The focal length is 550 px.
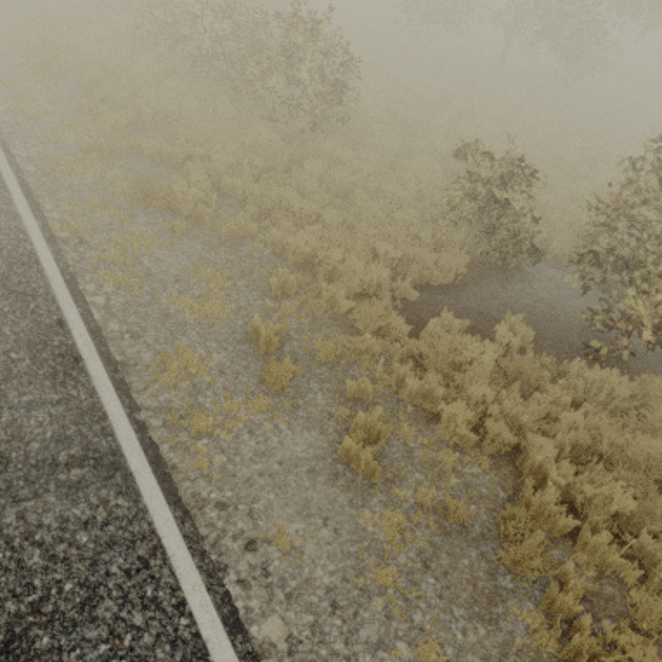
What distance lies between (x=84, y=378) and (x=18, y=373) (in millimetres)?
619

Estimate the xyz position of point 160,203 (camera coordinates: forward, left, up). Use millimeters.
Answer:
(9792, 3000, 2259)

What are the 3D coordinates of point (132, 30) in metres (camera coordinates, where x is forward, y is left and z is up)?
(16.94, 6.09, 9.26)

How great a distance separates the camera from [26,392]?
562cm

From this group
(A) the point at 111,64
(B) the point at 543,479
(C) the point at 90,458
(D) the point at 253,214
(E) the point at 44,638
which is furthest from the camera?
(A) the point at 111,64

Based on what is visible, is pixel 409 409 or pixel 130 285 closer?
pixel 409 409

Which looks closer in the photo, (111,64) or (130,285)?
(130,285)

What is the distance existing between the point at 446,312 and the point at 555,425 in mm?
2366

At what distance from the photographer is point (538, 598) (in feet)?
17.2

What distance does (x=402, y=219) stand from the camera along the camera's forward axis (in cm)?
1107

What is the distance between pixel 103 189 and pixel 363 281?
482 centimetres

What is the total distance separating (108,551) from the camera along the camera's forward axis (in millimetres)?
4547

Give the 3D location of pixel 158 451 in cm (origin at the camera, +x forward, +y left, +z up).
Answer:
(559, 171, -119)

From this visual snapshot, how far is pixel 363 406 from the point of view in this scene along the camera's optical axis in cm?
682

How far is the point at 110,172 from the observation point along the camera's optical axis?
1032 cm

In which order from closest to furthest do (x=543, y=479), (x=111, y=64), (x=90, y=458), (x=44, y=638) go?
(x=44, y=638) < (x=90, y=458) < (x=543, y=479) < (x=111, y=64)

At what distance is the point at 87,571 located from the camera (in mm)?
4384

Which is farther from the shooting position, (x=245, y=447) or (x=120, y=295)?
(x=120, y=295)

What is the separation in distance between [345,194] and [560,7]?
19875 millimetres

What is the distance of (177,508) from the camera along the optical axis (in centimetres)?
508

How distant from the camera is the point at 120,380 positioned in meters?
6.19

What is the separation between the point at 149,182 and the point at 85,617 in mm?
7763

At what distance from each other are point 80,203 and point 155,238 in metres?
1.62
